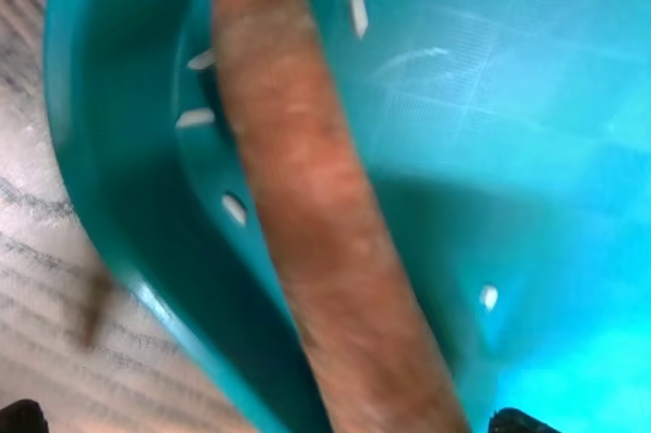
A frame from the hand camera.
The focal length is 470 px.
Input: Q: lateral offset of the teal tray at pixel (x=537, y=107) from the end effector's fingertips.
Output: Roughly 5 centimeters to the right.
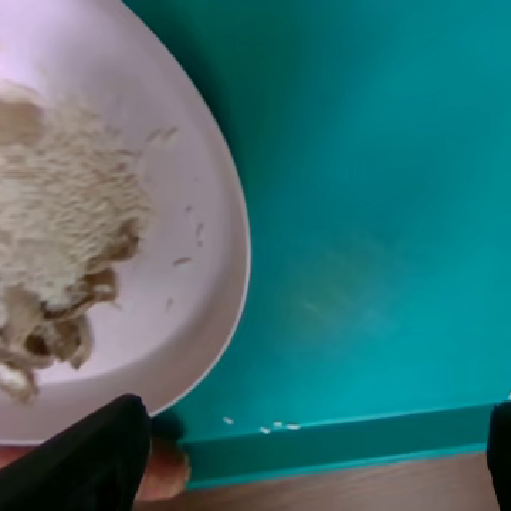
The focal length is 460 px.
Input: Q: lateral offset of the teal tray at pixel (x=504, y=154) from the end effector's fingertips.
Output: Roughly 7 centimeters to the right.
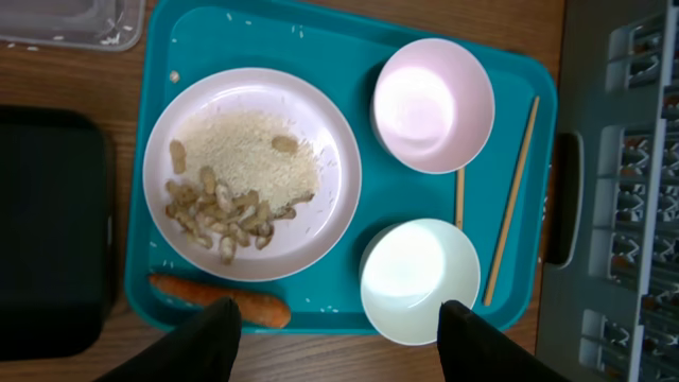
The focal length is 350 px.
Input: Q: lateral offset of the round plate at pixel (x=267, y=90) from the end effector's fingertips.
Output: Roughly 6 centimeters to the left.
